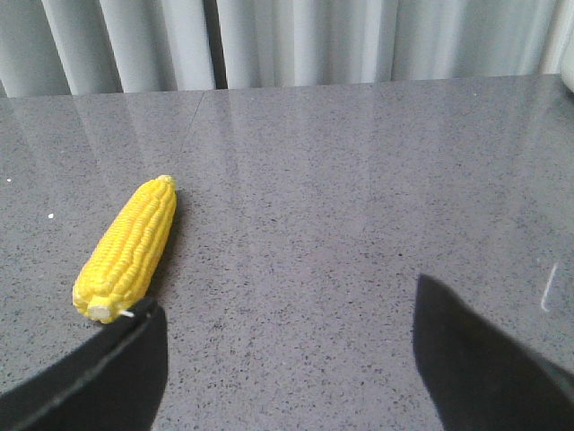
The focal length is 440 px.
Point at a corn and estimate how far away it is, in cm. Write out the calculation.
Position in the image: (114, 278)
Edge pixels: (105, 231), (156, 264)
Apparent span = √((156 - 105)² + (264 - 231)²) = 61 px
Physical span ≈ 4.8 cm
Distance = focal length · physical span / apparent span = 440 · 4.8 / 61 = 34.6 cm
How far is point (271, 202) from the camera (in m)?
0.46
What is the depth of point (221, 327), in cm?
33.2
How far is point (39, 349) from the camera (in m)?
0.32
